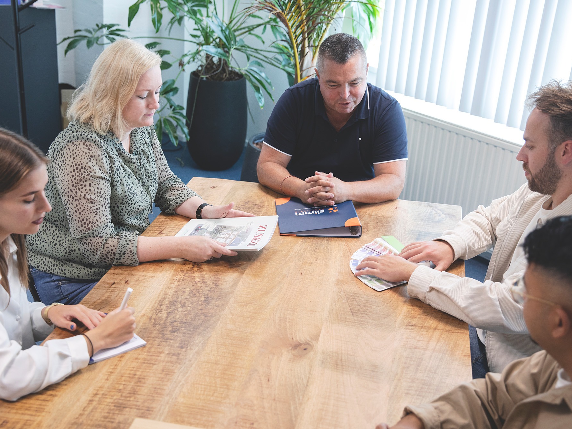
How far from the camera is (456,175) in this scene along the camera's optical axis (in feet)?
9.78

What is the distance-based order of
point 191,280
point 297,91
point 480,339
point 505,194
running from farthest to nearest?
1. point 505,194
2. point 297,91
3. point 480,339
4. point 191,280

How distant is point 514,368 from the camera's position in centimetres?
105

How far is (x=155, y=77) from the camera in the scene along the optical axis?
1.66m

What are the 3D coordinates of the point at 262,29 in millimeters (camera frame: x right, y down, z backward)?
(-182, -1433, -4070)

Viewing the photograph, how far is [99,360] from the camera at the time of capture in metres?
1.12

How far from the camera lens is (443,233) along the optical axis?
1.70 meters

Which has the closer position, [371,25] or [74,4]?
[371,25]

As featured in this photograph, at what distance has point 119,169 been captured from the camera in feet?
5.29

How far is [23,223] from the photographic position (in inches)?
48.0

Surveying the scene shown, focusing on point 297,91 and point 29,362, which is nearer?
point 29,362

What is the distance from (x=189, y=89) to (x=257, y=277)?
2.74m

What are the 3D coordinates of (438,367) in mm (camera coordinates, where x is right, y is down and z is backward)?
(333, 334, -1145)

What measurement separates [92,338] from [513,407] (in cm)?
85

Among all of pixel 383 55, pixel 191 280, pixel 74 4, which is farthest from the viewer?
pixel 74 4

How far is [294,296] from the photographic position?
4.50 ft

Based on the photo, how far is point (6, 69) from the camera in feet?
11.3

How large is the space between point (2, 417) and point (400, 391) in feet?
2.49

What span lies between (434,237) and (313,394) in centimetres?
83

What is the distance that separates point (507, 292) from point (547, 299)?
495 mm

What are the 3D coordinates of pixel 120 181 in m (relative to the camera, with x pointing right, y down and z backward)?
(-0.51, -0.10, -1.62)

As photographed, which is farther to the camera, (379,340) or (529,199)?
(529,199)

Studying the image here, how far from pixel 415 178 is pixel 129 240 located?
2166 millimetres
